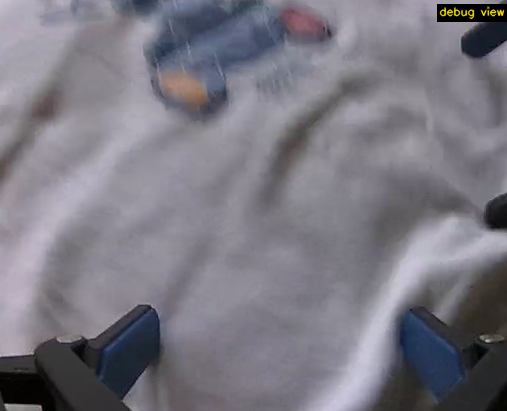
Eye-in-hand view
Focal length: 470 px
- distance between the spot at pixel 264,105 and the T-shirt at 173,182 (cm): 5.6
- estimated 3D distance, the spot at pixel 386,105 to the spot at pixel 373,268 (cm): 8.5
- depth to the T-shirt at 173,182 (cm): 19.2
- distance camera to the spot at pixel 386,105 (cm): 21.4
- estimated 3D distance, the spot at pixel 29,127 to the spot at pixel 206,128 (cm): 8.8
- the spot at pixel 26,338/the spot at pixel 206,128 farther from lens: spot at pixel 206,128
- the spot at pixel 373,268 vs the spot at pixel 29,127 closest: spot at pixel 373,268
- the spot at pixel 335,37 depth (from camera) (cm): 23.9
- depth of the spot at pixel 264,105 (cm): 21.2
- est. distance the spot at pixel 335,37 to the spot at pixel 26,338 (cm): 20.6
